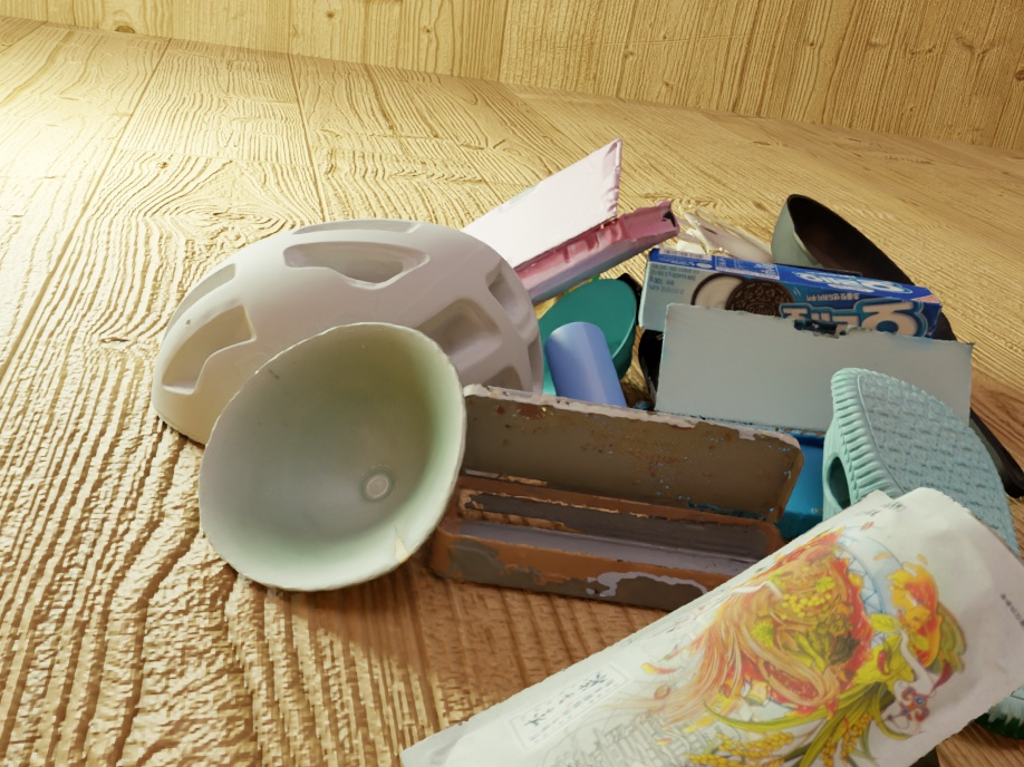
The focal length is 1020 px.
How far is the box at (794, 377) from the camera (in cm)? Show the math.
Edges: (660, 357), (970, 400)
Physical span ≈ 22.7 cm
Apparent span = sqrt((970 - 660)^2 + (400 - 357)^2) = 313 px
Depth = focal length * physical span / apparent span = 1020 * 22.7 / 313 = 74.0 cm
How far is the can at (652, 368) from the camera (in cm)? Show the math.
Edges: (644, 330), (700, 418)
Physical span ≈ 8.5 cm
Apparent span = sqrt((700 - 644)^2 + (418 - 330)^2) = 104 px
Depth = focal length * physical span / apparent span = 1020 * 8.5 / 104 = 83.4 cm
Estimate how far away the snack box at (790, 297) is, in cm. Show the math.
Edges: (643, 285), (938, 324)
Physical span ≈ 23.3 cm
Apparent span = sqrt((938 - 643)^2 + (324 - 285)^2) = 298 px
Depth = focal length * physical span / apparent span = 1020 * 23.3 / 298 = 79.8 cm
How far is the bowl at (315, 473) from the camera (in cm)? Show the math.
Edges: (332, 328), (332, 590)
Physical span ≈ 15.6 cm
Apparent span = 590 - 328 = 262 px
Depth = focal length * physical span / apparent span = 1020 * 15.6 / 262 = 60.7 cm
